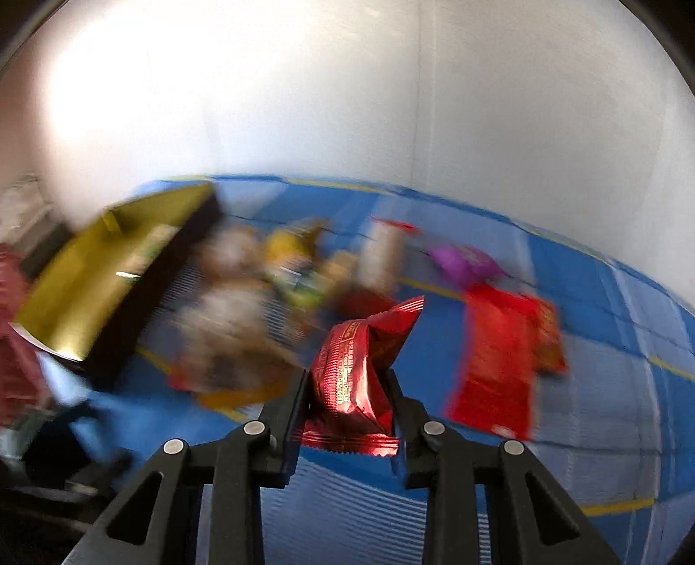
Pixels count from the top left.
The red packet near column 356, row 380 is how far from the camera in centimeters?
Answer: 9.3
The point at column 142, row 435 is how far from the camera in centimeters?
Answer: 12.7
The point at column 293, row 122 is how far from the camera in centimeters?
Answer: 37.8
The point at column 175, row 327 is how far from the camera in centimeters?
Answer: 19.8
The point at column 231, row 189 is how far from the camera in centimeters?
Answer: 39.8
The point at column 347, row 165 is how far from the camera in centimeters?
Answer: 40.2
